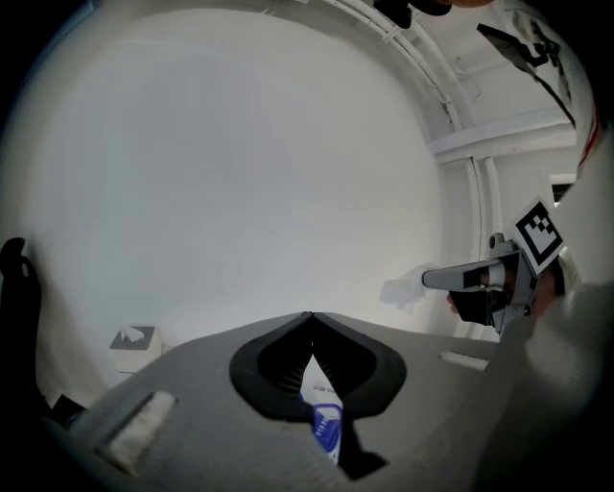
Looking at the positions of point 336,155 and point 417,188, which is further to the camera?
point 417,188

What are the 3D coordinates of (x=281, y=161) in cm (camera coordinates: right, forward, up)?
(-8.1, 40.8, 25.1)

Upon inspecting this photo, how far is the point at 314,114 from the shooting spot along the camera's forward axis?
448 mm

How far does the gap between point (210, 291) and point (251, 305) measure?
121mm

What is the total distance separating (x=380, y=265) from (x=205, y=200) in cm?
69.5

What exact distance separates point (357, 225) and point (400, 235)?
0.325 m

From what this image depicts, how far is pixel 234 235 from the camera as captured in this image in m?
0.362

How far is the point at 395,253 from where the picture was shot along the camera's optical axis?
666mm

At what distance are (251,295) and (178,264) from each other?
215 mm

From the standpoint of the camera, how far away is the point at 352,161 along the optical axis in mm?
528

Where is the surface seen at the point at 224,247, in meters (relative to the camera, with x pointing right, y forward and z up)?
(-0.222, 0.351, -0.010)

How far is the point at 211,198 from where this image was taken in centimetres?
33.1

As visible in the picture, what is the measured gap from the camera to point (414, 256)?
2.515 feet

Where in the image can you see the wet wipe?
[406,287]

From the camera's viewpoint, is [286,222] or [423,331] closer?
[286,222]

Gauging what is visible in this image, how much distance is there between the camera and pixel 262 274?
39.8 centimetres

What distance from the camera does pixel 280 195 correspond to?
16.20 inches
